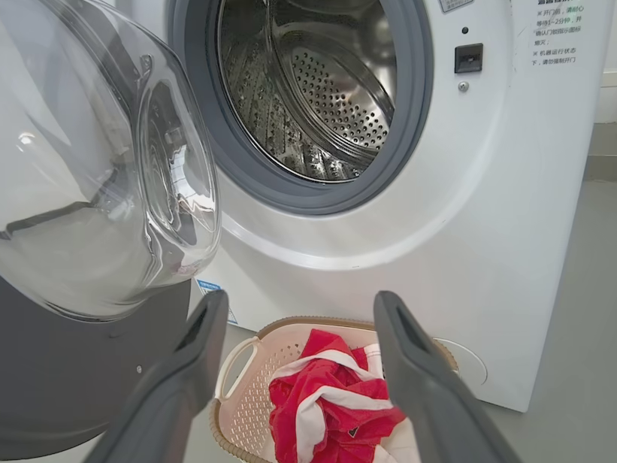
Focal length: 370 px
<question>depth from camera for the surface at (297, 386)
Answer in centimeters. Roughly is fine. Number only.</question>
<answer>40</answer>
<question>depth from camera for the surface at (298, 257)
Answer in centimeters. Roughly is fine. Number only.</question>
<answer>55</answer>
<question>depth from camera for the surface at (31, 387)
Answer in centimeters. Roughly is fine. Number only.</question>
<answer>22</answer>
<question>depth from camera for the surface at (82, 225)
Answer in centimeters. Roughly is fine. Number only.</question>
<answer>25</answer>
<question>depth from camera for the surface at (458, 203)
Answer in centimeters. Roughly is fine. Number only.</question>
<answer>39</answer>
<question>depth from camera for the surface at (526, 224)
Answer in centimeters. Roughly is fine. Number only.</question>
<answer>36</answer>
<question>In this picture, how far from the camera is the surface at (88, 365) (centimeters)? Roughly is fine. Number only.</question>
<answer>26</answer>
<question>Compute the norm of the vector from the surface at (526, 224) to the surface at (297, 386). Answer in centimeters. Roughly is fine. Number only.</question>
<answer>29</answer>
